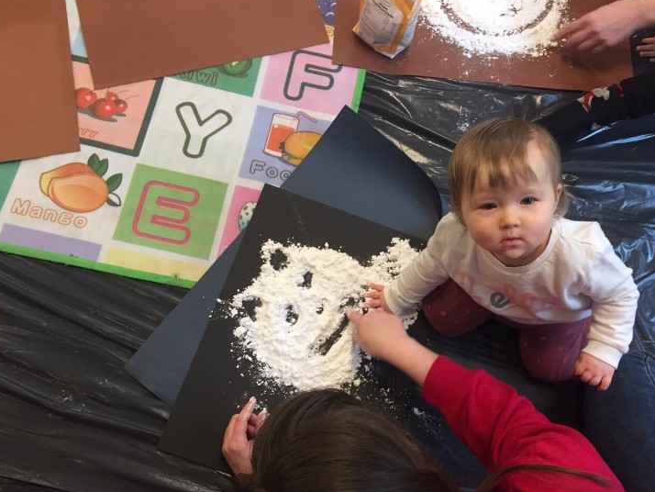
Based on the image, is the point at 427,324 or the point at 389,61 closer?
the point at 427,324

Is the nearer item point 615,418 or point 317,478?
point 317,478

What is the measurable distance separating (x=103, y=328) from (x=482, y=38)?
0.88m

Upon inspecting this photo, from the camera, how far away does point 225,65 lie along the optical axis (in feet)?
3.44

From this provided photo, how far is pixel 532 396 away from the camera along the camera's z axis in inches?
33.7

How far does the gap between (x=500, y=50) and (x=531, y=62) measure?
0.06 metres

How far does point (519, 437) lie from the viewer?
0.62 metres

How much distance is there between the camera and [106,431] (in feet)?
2.71

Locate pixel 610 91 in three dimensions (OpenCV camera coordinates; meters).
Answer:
(0.49, -0.27, 0.95)

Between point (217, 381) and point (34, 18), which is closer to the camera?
point (217, 381)

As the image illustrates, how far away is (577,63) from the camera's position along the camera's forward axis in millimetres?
1072

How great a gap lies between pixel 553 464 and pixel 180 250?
0.65m

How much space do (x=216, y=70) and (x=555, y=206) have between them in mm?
691

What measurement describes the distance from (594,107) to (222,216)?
68 cm

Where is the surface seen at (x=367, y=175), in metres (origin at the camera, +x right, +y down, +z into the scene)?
(0.07, -0.13, 0.98)

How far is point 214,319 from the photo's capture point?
2.88ft

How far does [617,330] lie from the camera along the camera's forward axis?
27.7 inches

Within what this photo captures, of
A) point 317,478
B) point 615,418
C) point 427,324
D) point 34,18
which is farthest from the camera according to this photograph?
point 34,18

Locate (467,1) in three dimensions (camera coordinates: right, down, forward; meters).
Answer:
(0.28, -0.49, 1.11)

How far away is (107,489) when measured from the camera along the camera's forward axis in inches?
31.2

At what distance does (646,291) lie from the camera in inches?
35.9

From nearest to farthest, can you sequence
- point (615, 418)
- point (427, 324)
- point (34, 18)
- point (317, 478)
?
point (317, 478) → point (615, 418) → point (427, 324) → point (34, 18)

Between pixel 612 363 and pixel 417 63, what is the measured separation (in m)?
0.65
